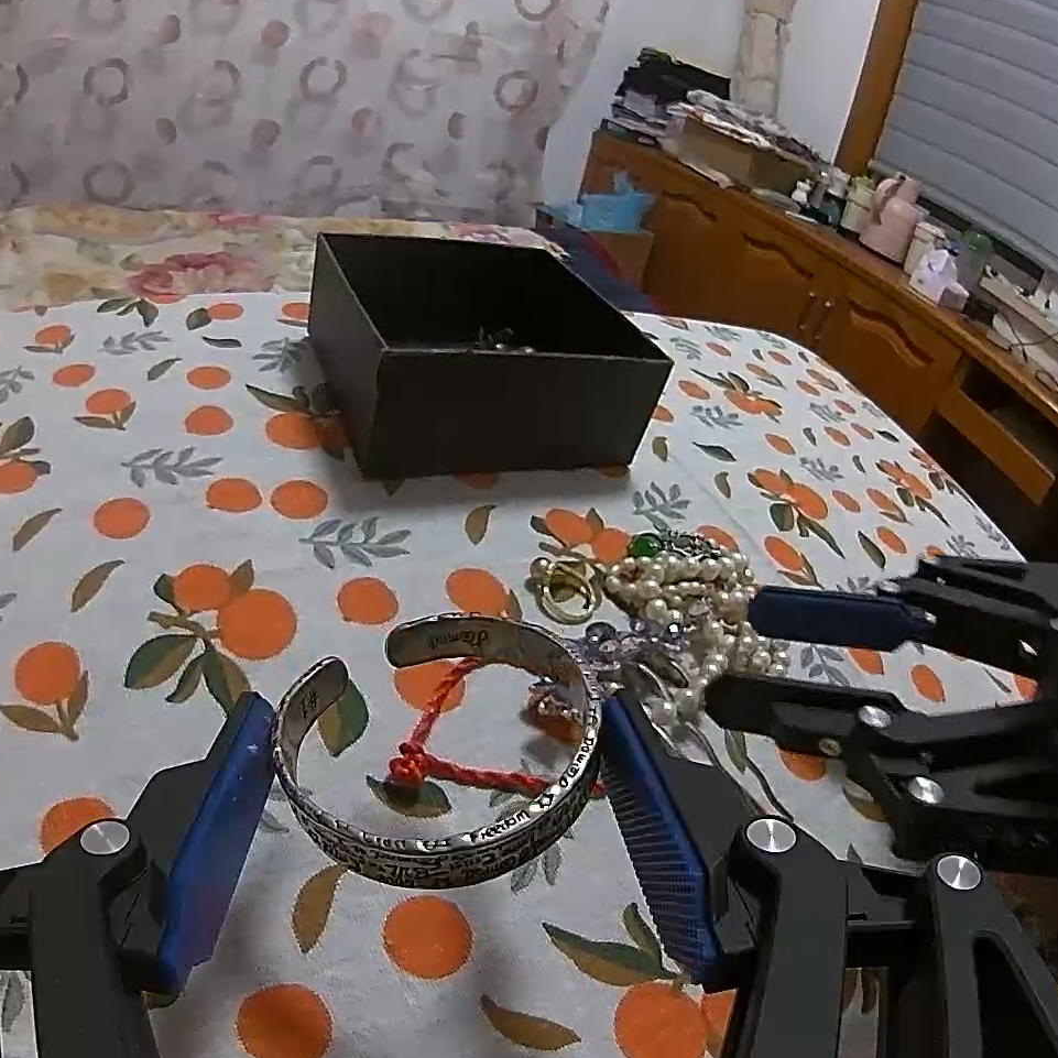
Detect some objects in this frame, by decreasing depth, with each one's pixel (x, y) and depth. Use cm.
cardboard box: [628, 252]; 185.8 cm
wooden cabinet: [654, 172]; 183.2 cm
wooden cabinet: [685, 275]; 178.4 cm
cardboard box: [750, 166]; 150.9 cm
wooden cabinet: [776, 286]; 149.6 cm
pink bottle: [896, 215]; 132.7 cm
wooden cabinet: [902, 363]; 119.4 cm
gold ring: [570, 574]; 24.0 cm
pearl necklace: [693, 589]; 23.0 cm
black box: [435, 356]; 22.9 cm
red string bracelet: [412, 763]; 16.8 cm

